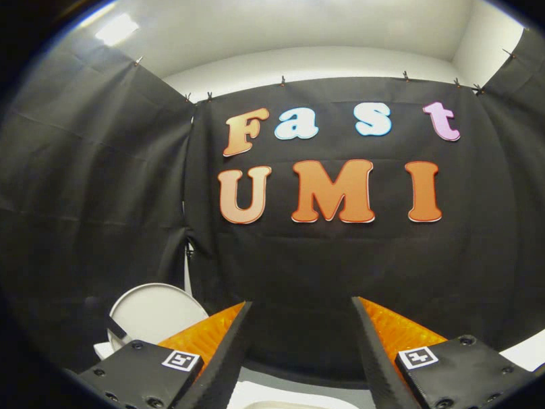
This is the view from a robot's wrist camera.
The distance from the camera to the point at (324, 222) is nine hundred fifty-eight millimetres.
The point at (233, 72) has a depth from the camera of one thousand four hundred sixty-six millimetres.
Of the point at (256, 369) and the point at (421, 250), the more distant from the viewpoint is the point at (256, 369).
Out of the point at (284, 319) and the point at (187, 171), the one further from the camera is the point at (187, 171).
The vector from the point at (187, 171) to the point at (365, 221) has a length of one thousand seventy millimetres.
Straight-line distance, the point at (256, 369) to the point at (324, 222): one thousand two hundred seven millimetres.
The point at (365, 221) is at a depth of eight hundred eighty-two millimetres.
